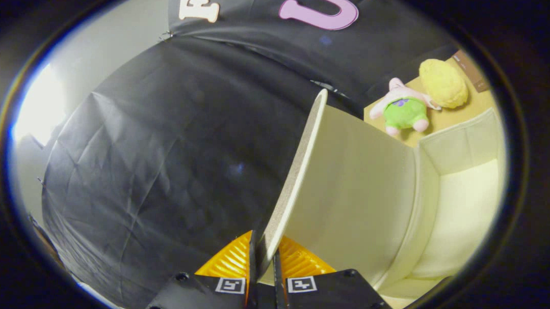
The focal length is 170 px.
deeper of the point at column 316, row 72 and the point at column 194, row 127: point at column 316, row 72
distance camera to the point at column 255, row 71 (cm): 72
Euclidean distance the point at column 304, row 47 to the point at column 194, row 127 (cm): 67
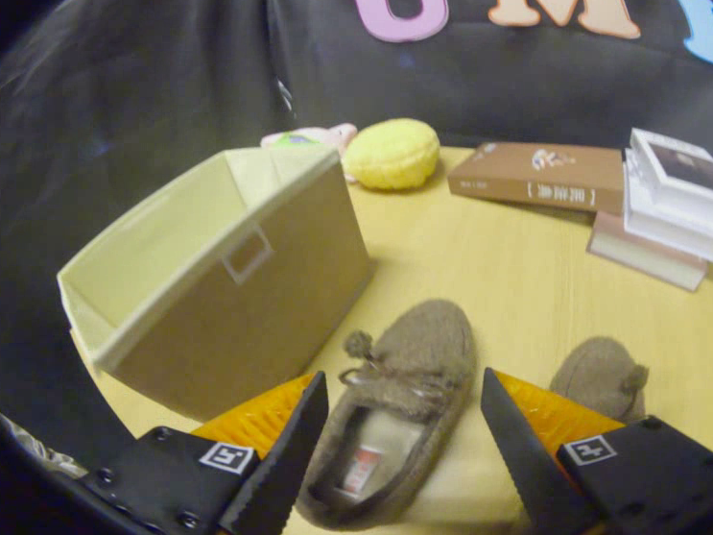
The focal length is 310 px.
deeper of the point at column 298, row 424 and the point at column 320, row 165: point at column 320, row 165
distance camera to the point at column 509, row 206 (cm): 40
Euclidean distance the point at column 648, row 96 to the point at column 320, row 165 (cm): 73
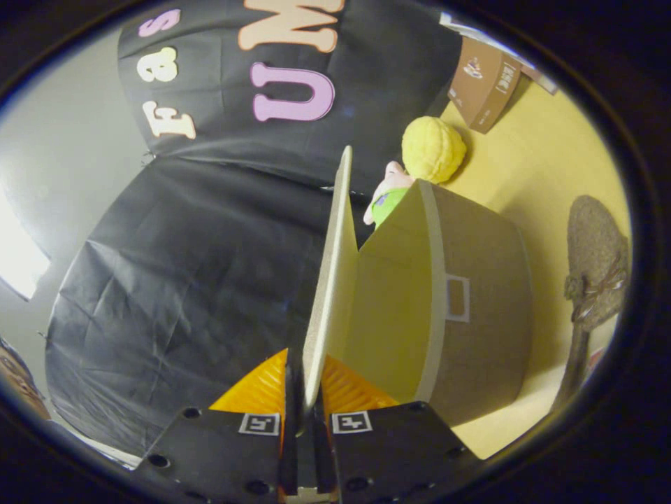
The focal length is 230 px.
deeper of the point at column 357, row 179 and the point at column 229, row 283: point at column 357, row 179
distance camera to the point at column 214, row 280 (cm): 72
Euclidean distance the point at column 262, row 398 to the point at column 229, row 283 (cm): 74
